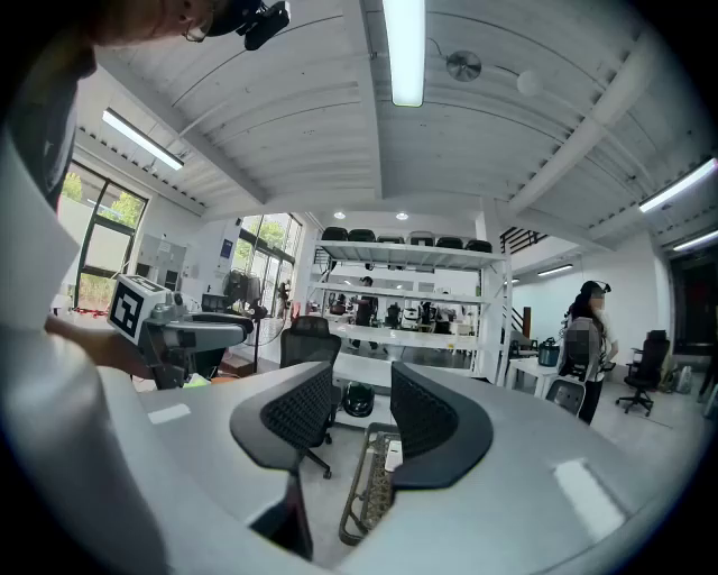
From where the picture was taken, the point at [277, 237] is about 5.98 m away.
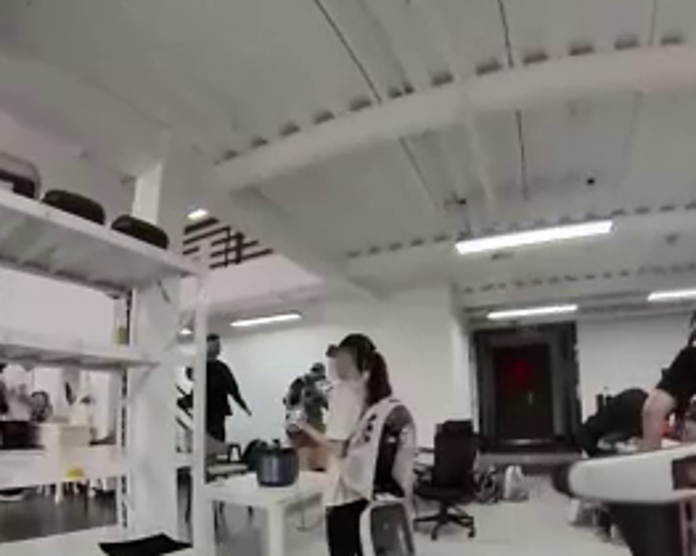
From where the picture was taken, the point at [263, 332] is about 5.76 m away.
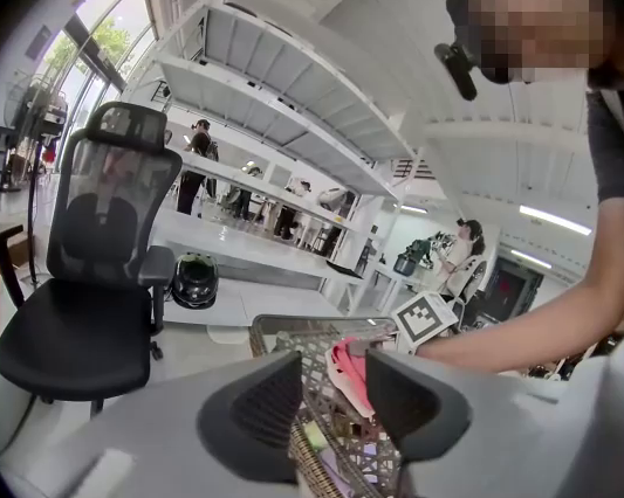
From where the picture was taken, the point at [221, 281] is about 1.45 m away.
